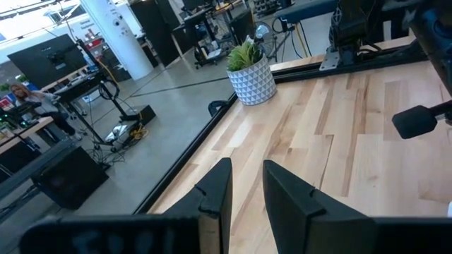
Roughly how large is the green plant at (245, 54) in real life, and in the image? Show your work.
Real size ≈ 10.2 cm
Opposite edges: (228, 63), (258, 49)
Apparent size = √((258 − 228)² + (63 − 49)²) = 33 px
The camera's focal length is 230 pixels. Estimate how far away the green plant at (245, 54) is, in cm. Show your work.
Distance = focal length × real size ÷ apparent size = 230 × 10.2 ÷ 33 = 71.1 cm
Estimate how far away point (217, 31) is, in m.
4.643
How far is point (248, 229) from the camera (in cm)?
38.7
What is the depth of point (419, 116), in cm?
27.8
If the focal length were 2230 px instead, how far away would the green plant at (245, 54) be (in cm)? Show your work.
Distance = focal length × real size ÷ apparent size = 2230 × 10.2 ÷ 33 = 689.3 cm
